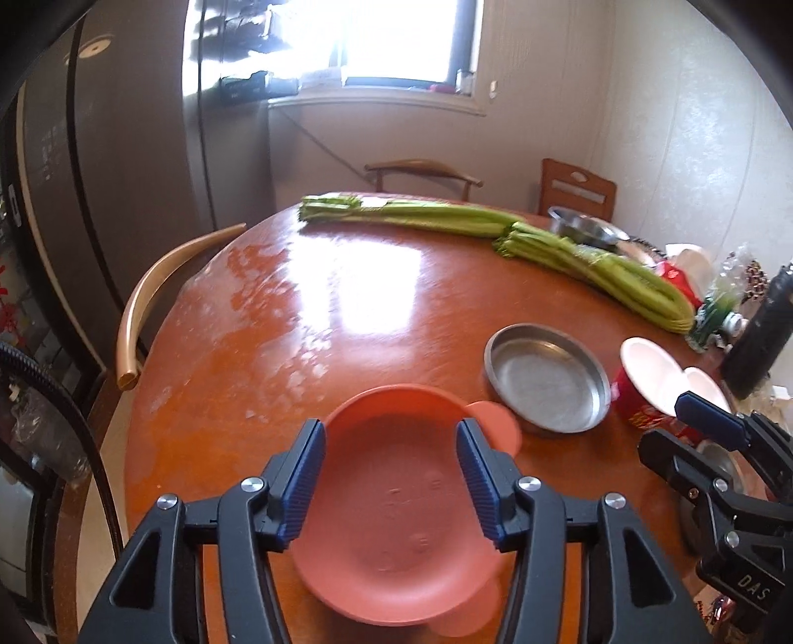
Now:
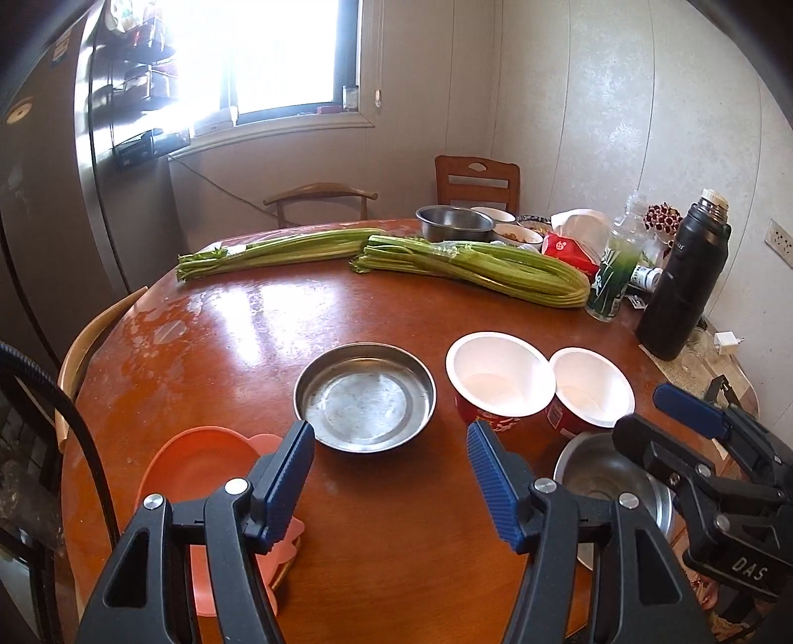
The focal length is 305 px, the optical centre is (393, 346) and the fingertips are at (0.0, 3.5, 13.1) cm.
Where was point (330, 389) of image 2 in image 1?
[509, 364]
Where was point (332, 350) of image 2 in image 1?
[511, 327]
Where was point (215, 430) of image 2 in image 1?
[429, 391]
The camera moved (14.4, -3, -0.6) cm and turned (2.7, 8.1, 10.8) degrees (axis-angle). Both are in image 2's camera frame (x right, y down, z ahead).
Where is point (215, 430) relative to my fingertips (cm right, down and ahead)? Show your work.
In image 1: (429, 391)
Lens distortion: too large to triangulate
Depth ≈ 21.1 cm
Right of the camera ≈ -14.6 cm
Down from the camera ≈ 6.8 cm
Offset = (right, down, depth) - fingertips = (-14.6, 6.8, 21.1) - (0.0, 3.5, 13.1) = (-14.6, 3.3, 8.0) cm
If I closed now, would that point be between the fingertips? no
